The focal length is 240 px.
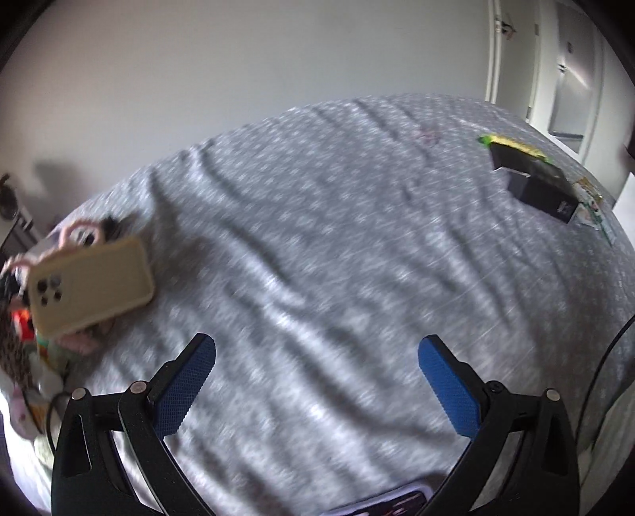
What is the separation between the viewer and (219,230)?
10.63 inches

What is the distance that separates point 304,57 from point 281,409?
45.47 inches

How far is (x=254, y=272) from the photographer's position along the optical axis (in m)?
0.226

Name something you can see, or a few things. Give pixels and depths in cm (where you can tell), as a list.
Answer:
- grey patterned cloth (337,257): 21.6 cm
- green packet (512,144)
- black box (532,182)
- beige phone case (89,287)

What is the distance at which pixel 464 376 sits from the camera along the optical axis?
0.224ft

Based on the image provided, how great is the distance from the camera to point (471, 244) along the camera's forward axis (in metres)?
0.193

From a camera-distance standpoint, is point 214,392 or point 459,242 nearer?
point 214,392

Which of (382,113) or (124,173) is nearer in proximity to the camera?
(382,113)

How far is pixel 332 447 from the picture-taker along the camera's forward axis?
12.3cm

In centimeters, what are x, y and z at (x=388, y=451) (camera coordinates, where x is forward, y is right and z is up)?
(11.4, 4.8, -12.0)

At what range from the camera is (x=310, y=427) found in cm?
13.3

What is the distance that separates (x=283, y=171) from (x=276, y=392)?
274mm

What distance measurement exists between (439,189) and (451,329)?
16.9 cm

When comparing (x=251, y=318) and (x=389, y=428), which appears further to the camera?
(x=251, y=318)

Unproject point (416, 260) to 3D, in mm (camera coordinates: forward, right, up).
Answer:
(195, 88, 1)

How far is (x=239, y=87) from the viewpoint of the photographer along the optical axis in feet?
2.590

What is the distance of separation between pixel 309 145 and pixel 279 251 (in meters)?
0.202

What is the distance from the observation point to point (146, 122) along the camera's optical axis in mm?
730
